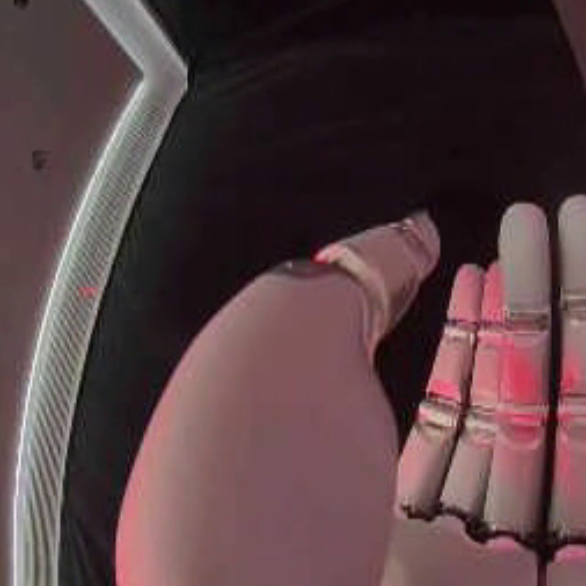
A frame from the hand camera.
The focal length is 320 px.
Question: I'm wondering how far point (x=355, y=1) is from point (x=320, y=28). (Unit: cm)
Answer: about 16 cm

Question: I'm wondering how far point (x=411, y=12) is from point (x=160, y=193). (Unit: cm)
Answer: about 106 cm

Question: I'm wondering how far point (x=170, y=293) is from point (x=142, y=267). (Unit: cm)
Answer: about 25 cm

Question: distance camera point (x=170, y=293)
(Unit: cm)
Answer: about 98 cm

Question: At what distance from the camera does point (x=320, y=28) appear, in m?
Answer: about 1.06 m

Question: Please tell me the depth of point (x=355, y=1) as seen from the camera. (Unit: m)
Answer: about 1.01 m

